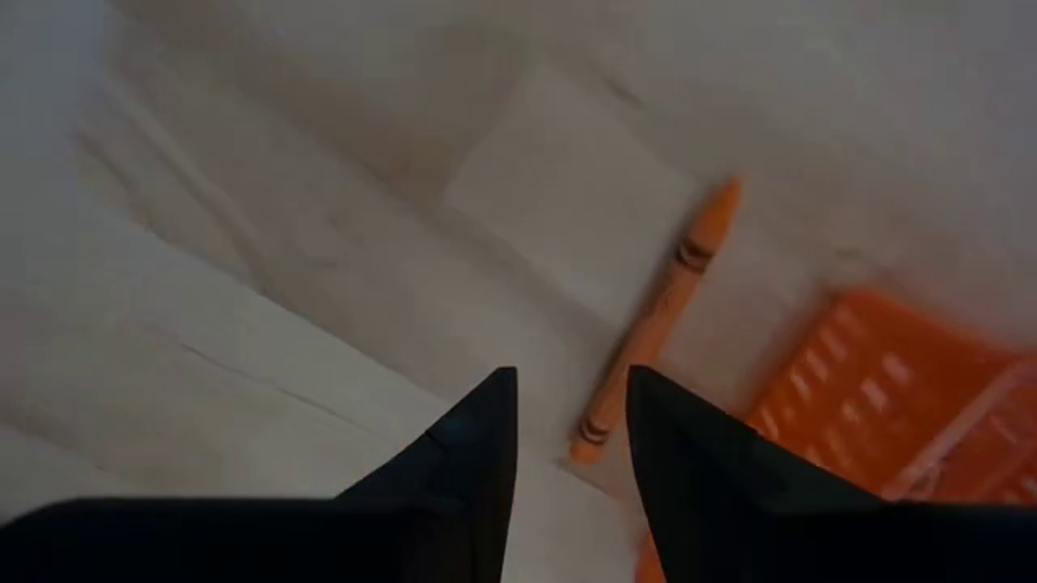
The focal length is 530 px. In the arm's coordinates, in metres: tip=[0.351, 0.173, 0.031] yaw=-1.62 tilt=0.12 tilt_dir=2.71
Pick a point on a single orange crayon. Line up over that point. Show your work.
Single orange crayon: pixel (657, 321)
Going straight down, the gripper lands at: (568, 299)
Gap right in the picture ≈ 0.024 m
Gap up in the picture ≈ -0.006 m
Picture right, in the arm's axes = (cos(yaw), sin(yaw)) = (cos(-1.62), sin(-1.62)) = (-0.049, -0.999)
Picture up, in the arm's axes = (-sin(yaw), cos(yaw)) = (0.999, -0.049)
Move = gap right * picture right + gap up * picture up = 0.024 * (-0.049, -0.999) + (-0.006) * (0.999, -0.049) = (-0.007, -0.024) m
New position = tip + move = (0.351, 0.173) + (-0.007, -0.024) = (0.344, 0.149) m
Length of the move = sqrt((-0.007)^2 + (-0.024)^2) = 0.025 m
Lined up already (within 0.02 m)? 0.025 >= 0.02, so no
